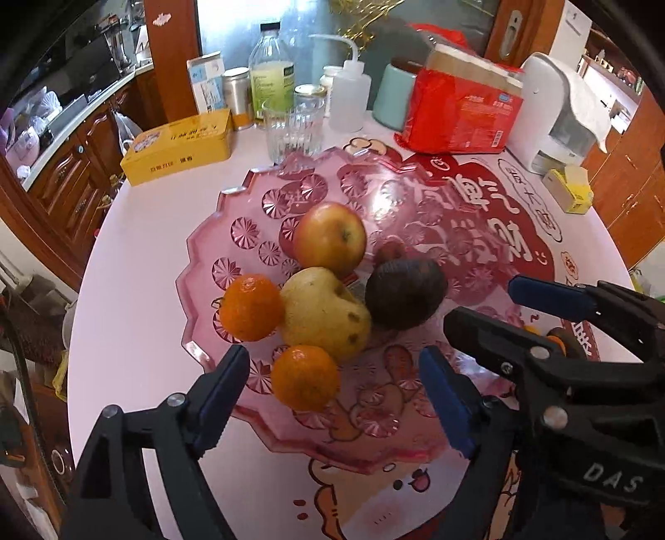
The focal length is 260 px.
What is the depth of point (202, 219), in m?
0.272
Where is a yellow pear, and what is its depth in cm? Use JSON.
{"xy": [323, 317], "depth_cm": 15.7}
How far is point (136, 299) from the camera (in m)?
0.217
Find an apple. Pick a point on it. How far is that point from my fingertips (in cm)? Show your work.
Where the fingertips would meet: pixel (330, 348), depth ≈ 13.1 cm
Apple: pixel (330, 239), depth ≈ 19.4 cm
Ahead = object depth − fingertip depth = 19.4 − 13.1 = 6.3 cm
Right of the fingertips ≈ 0.0 cm
Down from the fingertips ≈ -6.7 cm
Distance = √(ahead² + right² + down²) = √(6.3² + 0.0² + (-6.7)²) = 9.2 cm
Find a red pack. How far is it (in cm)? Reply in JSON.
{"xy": [461, 114], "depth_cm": 30.4}
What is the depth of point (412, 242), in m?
0.254
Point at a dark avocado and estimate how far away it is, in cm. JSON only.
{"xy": [405, 294], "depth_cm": 17.5}
